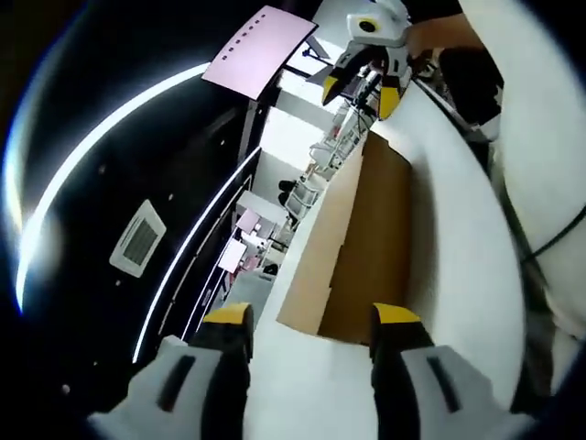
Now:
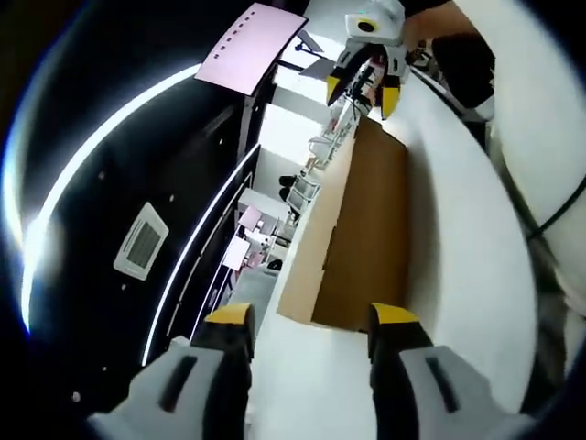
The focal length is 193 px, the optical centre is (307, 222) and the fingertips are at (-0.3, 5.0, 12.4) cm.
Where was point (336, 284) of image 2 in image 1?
[339, 295]
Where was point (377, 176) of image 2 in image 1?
[383, 193]
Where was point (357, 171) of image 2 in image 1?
[365, 186]
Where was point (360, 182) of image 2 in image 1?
[367, 196]
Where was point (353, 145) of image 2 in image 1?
[362, 160]
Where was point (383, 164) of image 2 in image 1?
[388, 180]
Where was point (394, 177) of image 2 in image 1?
[398, 193]
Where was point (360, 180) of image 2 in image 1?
[367, 194]
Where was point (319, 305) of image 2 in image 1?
[324, 318]
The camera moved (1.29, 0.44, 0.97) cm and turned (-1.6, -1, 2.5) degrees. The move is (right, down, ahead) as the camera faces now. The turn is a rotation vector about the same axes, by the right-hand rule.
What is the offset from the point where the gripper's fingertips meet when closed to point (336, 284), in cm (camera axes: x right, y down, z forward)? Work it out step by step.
Same point in image 1: (339, 295)
Lens distortion: too large to triangulate
Estimated depth: about 14.2 cm
Right of the camera: about 2.2 cm
Down from the camera: about 4.8 cm
Offset = (right, down, depth) - fingertips = (2.2, 4.8, 14.2) - (-0.3, 5.0, 12.4) = (2.5, -0.2, 1.8) cm
If I closed now, would that point be between the fingertips? no
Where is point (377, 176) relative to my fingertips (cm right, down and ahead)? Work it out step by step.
Same point in image 1: (383, 193)
Lens distortion: small
With the camera's turn undone = (383, 193) rotated by (1.6, 1, -2.5) degrees = (386, 184)
Parallax in x = 386 - 377 = 9 px, too small to triangulate
Estimated depth: about 21.3 cm
Right of the camera: about 8.3 cm
Down from the camera: about -5.4 cm
Offset = (right, down, depth) - fingertips = (8.3, -5.4, 21.3) - (-0.3, 5.0, 12.4) = (8.6, -10.4, 8.9) cm
If I closed now, would that point be between the fingertips? no
